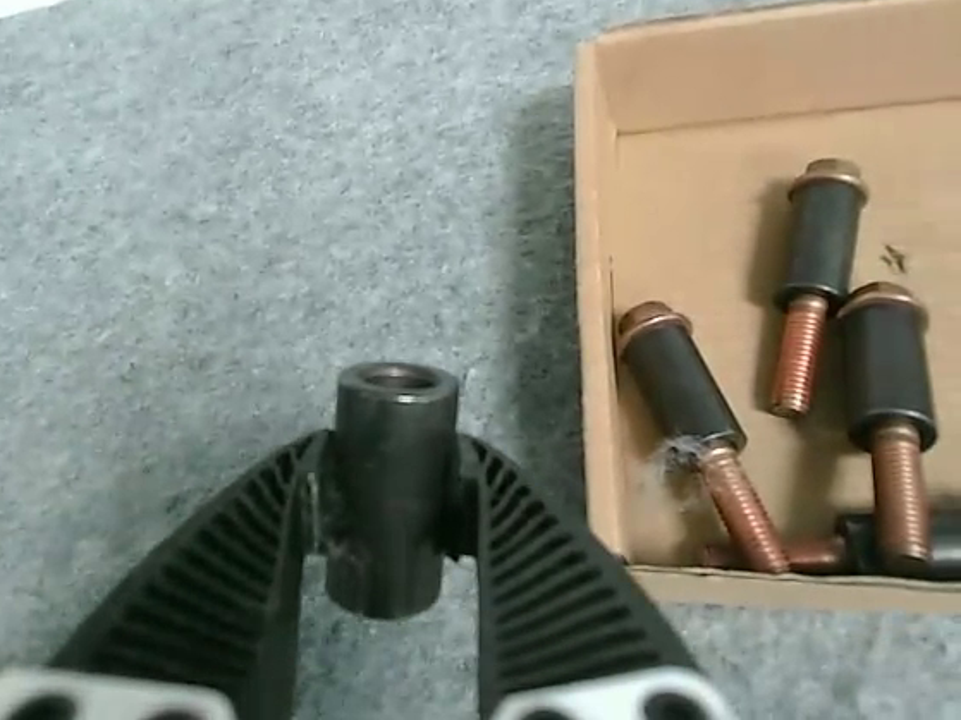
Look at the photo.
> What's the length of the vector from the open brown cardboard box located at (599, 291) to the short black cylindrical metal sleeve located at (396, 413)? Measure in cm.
Around 8.2 cm
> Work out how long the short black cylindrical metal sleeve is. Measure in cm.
Around 4.1 cm
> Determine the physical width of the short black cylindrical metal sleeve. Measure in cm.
Around 2.3 cm
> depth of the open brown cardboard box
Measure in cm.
Around 18.3 cm
